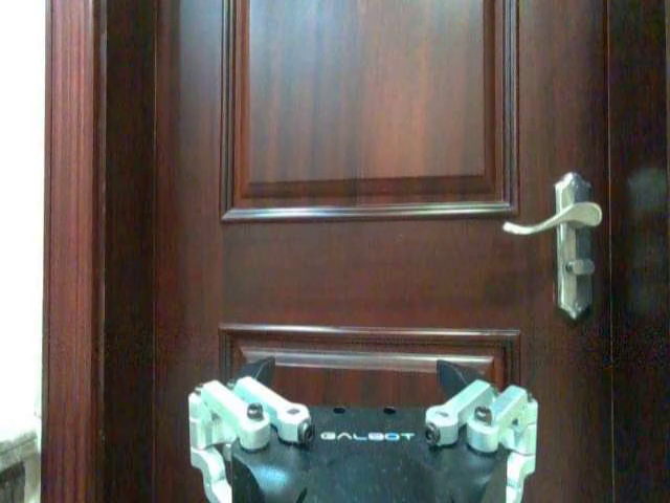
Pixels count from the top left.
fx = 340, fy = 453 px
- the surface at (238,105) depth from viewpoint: 54.8 cm.
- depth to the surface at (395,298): 51.2 cm.
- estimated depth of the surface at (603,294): 46.9 cm.
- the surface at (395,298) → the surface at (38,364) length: 52.5 cm.
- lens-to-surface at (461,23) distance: 50.2 cm.
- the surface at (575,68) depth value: 47.7 cm.
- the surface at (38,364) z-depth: 48.9 cm.
